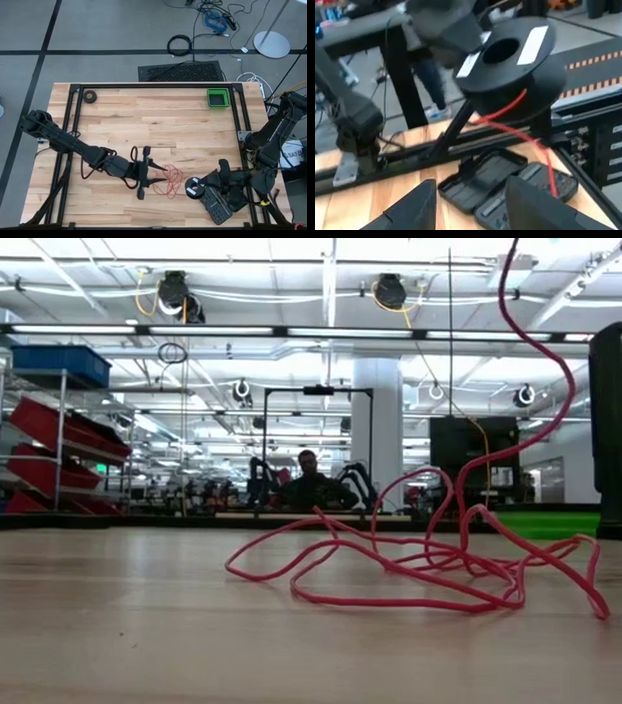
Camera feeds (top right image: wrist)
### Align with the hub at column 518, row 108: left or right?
right

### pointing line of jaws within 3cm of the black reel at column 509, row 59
no

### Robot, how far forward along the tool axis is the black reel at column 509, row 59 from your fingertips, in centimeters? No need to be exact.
7cm

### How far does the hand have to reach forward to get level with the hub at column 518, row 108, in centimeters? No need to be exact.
7cm

